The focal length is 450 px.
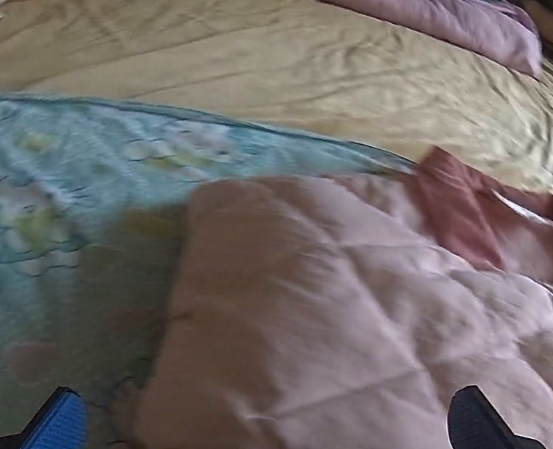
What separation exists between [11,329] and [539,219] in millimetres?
475

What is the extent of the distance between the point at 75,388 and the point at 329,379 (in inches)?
5.66

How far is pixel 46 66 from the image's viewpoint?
47.4cm

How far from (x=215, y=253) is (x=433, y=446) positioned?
0.147 m

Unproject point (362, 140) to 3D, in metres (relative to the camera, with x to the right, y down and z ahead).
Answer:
(0.094, -0.094, 0.484)

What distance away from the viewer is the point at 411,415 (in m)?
0.161

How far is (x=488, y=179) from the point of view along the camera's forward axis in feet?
1.437

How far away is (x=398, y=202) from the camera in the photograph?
352mm

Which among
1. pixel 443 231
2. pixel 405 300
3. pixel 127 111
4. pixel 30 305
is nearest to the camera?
pixel 405 300

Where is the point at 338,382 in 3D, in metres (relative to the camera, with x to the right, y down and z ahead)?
(0.024, 0.060, 0.164)

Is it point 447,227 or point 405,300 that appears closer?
point 405,300

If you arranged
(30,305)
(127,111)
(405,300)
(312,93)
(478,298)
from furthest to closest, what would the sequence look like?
(312,93)
(127,111)
(30,305)
(478,298)
(405,300)

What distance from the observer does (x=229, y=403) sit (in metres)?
0.158

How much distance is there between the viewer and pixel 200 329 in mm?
195

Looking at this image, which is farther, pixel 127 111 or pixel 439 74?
pixel 439 74

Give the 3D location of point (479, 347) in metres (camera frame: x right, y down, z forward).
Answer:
(0.095, 0.055, 0.187)

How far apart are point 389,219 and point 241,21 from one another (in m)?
0.586

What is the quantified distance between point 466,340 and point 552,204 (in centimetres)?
34.5

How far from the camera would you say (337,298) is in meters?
0.193

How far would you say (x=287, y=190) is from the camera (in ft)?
0.874

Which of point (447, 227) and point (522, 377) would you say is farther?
point (447, 227)

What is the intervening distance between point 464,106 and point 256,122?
414 mm

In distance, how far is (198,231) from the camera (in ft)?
0.873
